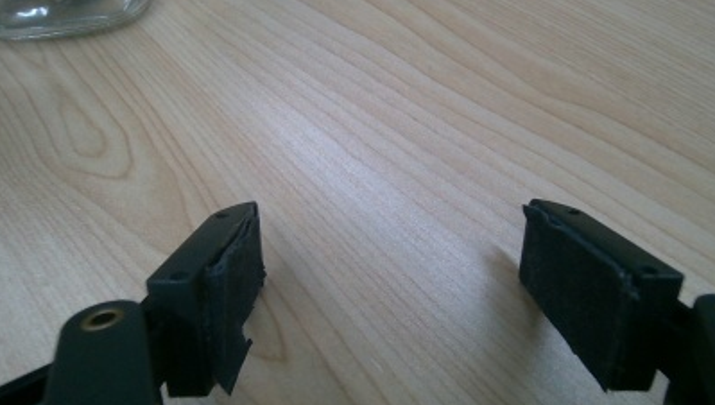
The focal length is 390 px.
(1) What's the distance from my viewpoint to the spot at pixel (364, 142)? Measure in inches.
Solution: 5.2 inches.
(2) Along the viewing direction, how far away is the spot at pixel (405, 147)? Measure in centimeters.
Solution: 13.1 centimeters.
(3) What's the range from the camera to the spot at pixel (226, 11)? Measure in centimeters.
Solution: 16.7 centimeters.
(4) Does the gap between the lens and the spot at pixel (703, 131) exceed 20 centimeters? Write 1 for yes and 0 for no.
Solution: 0
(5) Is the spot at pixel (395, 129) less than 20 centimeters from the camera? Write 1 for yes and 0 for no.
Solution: 1
